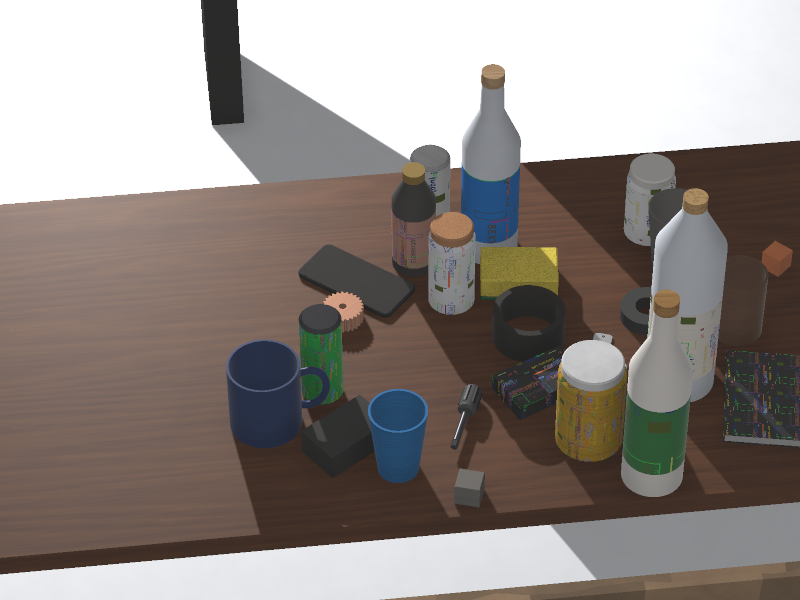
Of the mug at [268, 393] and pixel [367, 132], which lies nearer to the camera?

The mug at [268, 393]

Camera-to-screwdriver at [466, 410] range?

3.47 m

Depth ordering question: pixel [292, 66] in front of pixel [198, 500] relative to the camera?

No

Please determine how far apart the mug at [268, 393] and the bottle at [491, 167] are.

0.44 m

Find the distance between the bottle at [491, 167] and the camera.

3.56 m

